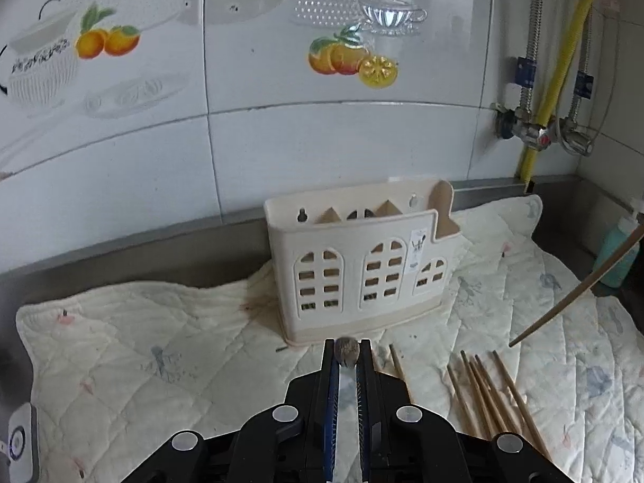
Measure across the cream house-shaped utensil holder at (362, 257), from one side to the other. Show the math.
Real size: about 15.2 cm
Opposite edges: (357, 186), (378, 327)
Apparent size = sqrt((378 - 357)^2 + (327 - 186)^2) = 143 px
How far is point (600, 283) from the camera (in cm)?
45.1
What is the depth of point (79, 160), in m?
0.225
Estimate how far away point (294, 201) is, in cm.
30.2
